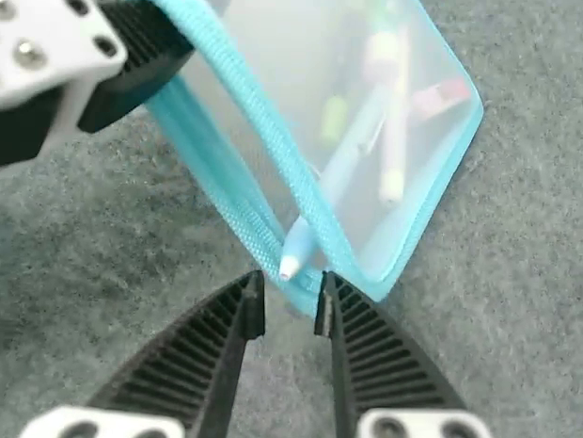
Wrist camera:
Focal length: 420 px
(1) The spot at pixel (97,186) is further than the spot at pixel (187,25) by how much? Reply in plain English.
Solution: It's 98 mm deeper.
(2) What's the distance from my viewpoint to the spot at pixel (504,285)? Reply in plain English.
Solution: I'd estimate 264 mm.
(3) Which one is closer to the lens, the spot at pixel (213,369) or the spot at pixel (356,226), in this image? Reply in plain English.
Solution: It looks like the spot at pixel (213,369) is nearer.
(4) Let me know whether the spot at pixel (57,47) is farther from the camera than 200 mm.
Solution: No.
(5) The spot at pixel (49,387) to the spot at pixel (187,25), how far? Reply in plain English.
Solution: Roughly 174 mm in a straight line.
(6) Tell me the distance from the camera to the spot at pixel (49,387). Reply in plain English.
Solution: 198 mm.
